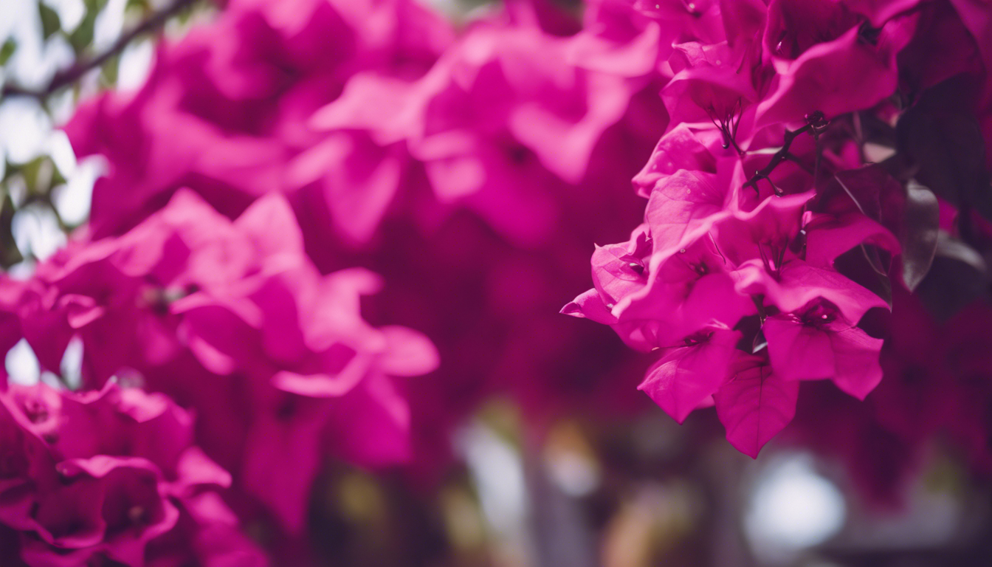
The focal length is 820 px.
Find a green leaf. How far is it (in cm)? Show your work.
Position in the image: (919, 232)
Edges: (914, 289), (922, 186)
Size in the image = sqrt((922 - 914)^2 + (289 - 186)^2) = 103 px
True size ≈ 3.8 cm
Distance from the camera = focal length * true size / size in the image = 820 * 3.8 / 103 = 30.3 cm
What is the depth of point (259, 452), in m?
0.385
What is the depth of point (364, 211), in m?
0.450
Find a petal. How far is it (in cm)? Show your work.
Position in the image: (755, 407)
Edges: (732, 444), (775, 376)
Size in the image = sqrt((775 - 732)^2 + (444 - 376)^2) = 80 px
True size ≈ 2.8 cm
Distance from the camera = focal length * true size / size in the image = 820 * 2.8 / 80 = 28.7 cm
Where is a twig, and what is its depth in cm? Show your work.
Position in the image: (777, 157)
Edges: (752, 186), (809, 123)
Size in the image = sqrt((809 - 752)^2 + (186 - 123)^2) = 85 px
True size ≈ 3.0 cm
Distance from the camera = focal length * true size / size in the image = 820 * 3.0 / 85 = 28.9 cm
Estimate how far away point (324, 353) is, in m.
0.404
